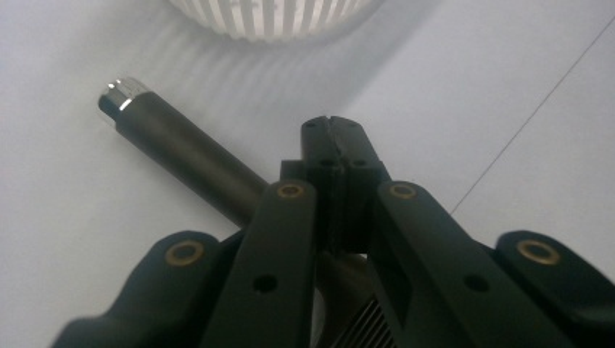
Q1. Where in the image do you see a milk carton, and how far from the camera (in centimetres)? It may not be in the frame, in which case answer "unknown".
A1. unknown

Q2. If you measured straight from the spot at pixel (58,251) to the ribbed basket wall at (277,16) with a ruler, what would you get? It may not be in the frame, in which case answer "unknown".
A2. 11.6 cm

